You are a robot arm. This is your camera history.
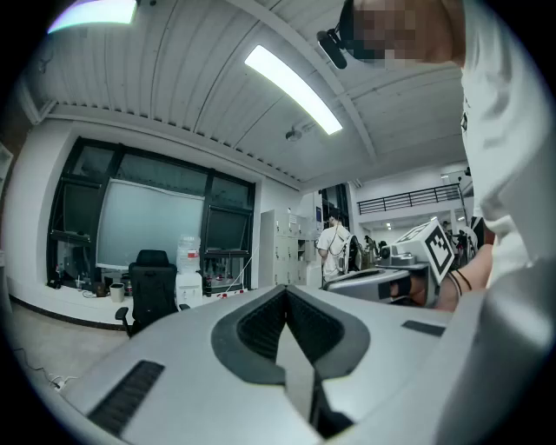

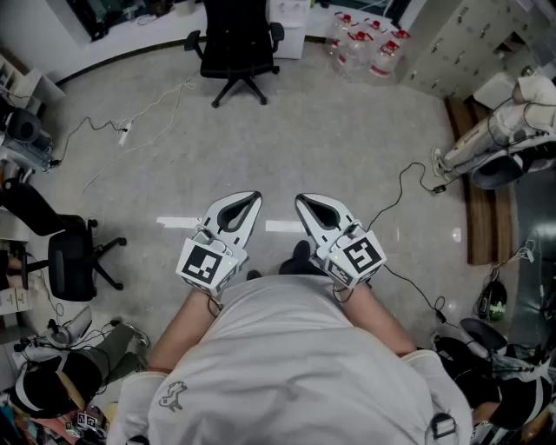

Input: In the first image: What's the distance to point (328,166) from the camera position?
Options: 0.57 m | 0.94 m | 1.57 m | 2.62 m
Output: 2.62 m
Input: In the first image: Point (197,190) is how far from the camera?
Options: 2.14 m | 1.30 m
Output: 2.14 m
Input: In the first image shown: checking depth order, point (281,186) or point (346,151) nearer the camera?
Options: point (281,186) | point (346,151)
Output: point (346,151)
